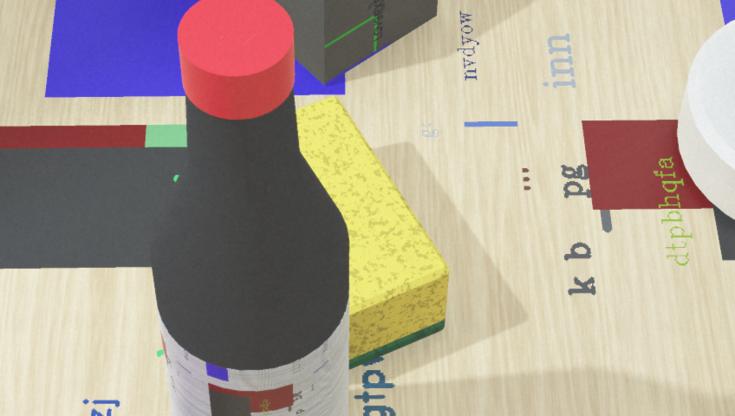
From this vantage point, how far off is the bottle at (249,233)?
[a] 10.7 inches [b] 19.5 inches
b
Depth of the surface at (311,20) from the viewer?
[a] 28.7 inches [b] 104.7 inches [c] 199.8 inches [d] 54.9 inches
a
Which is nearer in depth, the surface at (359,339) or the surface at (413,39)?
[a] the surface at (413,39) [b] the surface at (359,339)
b
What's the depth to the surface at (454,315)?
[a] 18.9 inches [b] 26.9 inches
b
